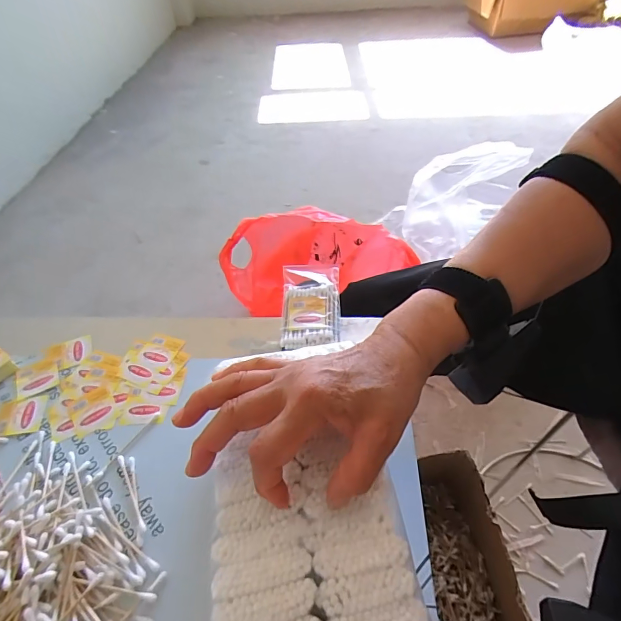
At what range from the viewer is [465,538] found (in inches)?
24.97

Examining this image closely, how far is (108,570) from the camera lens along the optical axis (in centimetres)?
28.3

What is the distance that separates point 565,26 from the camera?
2.081m

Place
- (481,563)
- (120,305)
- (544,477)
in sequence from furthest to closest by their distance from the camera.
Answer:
(120,305)
(544,477)
(481,563)

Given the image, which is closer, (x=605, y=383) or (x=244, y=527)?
(x=244, y=527)

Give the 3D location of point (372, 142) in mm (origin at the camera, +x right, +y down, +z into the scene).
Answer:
(251, -676, 1607)

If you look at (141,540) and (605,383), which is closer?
(141,540)

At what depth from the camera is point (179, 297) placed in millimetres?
1174

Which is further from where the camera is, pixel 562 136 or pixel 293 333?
pixel 562 136

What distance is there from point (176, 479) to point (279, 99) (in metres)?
2.170

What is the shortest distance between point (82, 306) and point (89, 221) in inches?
16.48

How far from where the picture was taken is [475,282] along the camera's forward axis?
0.260 m

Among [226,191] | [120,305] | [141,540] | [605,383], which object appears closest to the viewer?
[141,540]

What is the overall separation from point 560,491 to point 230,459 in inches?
28.55

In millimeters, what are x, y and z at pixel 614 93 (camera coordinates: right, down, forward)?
(1616, -1153, 2119)

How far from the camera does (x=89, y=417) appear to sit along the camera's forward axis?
37.6cm

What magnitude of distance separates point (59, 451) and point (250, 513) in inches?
8.42

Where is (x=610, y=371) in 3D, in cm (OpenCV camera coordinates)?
(27.1, 5.5, 36.0)

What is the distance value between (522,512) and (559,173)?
26.12 inches

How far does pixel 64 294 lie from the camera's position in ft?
3.685

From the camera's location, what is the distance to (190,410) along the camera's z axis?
0.260 metres

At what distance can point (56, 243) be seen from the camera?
1.247 meters

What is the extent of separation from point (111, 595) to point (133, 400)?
0.521 ft
